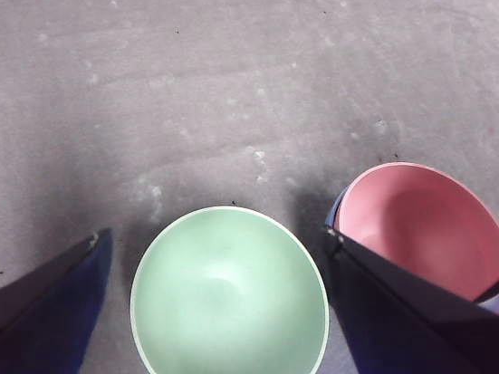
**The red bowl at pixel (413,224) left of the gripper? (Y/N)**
N.

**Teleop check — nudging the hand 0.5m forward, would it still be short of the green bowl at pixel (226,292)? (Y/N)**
N.

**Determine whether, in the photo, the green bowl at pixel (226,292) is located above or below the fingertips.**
Below.

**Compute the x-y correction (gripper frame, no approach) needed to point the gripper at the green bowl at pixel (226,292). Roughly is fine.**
1cm to the right, then 18cm down.

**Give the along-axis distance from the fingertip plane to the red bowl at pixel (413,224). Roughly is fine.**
24cm.

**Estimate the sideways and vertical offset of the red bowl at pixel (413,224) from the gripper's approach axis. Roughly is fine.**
19cm to the right, then 13cm down.

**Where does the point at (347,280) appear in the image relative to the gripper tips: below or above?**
Below.

